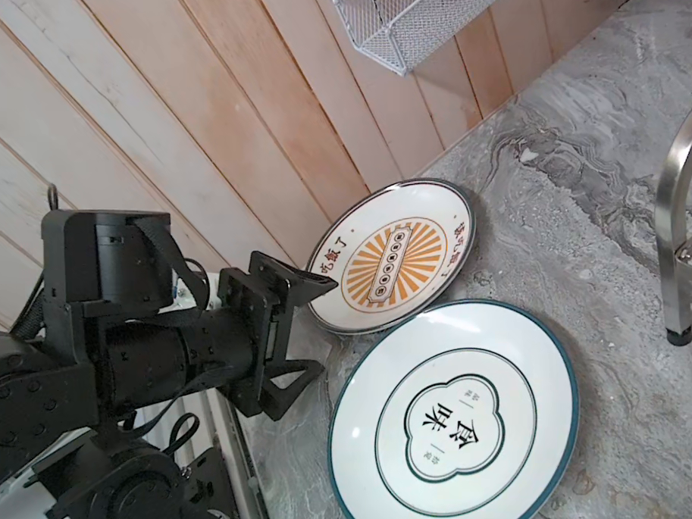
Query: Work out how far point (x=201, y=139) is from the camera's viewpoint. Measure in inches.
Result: 23.8
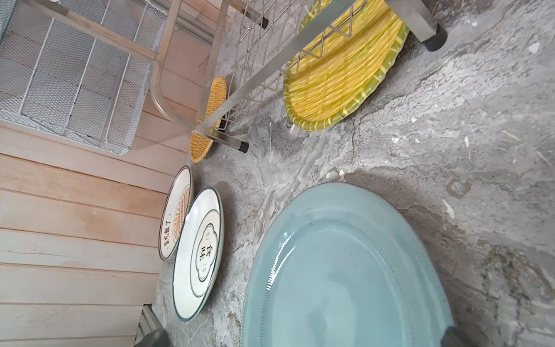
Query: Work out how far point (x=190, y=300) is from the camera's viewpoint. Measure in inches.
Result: 18.0
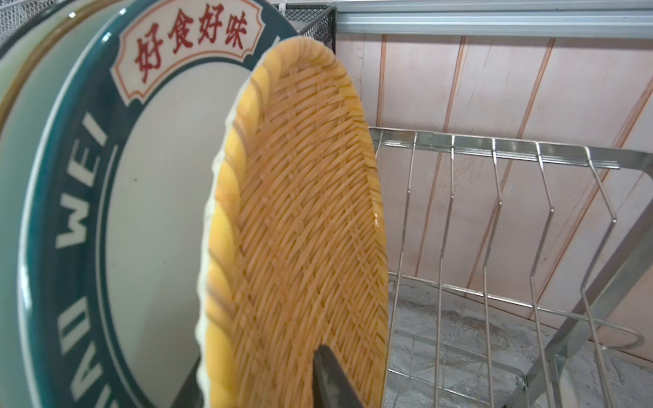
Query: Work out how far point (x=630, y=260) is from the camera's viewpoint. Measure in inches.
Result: 9.6
